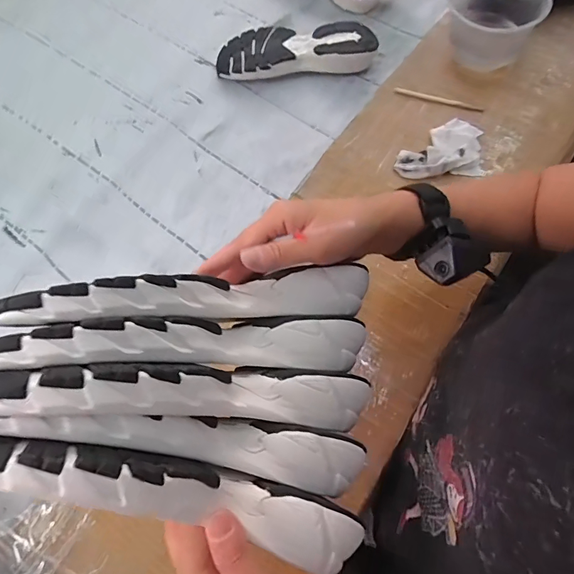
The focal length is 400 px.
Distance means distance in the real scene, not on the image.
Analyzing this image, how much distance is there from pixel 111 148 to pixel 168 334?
19.28 inches

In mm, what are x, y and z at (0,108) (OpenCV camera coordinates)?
(-448, -281, 661)

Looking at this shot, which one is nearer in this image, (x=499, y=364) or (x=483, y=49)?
(x=499, y=364)

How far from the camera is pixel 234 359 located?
0.262m

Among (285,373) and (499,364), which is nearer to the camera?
(499,364)

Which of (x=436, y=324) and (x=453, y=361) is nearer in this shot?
(x=453, y=361)

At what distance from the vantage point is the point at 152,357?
22.5 centimetres

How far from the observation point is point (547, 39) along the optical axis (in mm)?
558

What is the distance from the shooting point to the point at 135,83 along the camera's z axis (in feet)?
2.160

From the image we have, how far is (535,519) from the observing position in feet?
0.596

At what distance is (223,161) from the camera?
23.12 inches

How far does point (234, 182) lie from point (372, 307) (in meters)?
0.270

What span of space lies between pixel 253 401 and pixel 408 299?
0.846 ft

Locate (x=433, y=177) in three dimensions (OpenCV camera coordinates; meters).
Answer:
(0.188, -0.141, 0.500)

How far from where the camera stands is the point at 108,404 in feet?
0.647

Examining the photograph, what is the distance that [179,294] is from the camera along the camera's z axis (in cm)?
23.8

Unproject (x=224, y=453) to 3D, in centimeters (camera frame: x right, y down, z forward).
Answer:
(-3.7, 10.2, 24.8)

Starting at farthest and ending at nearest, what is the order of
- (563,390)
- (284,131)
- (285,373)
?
(284,131) → (285,373) → (563,390)

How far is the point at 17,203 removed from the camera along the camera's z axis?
593 millimetres

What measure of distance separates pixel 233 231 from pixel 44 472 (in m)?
0.395

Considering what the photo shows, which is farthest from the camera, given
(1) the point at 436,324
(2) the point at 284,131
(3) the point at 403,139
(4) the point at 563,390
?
(2) the point at 284,131

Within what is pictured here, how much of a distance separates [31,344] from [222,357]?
10.0 cm

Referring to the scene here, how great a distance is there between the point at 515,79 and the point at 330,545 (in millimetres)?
635
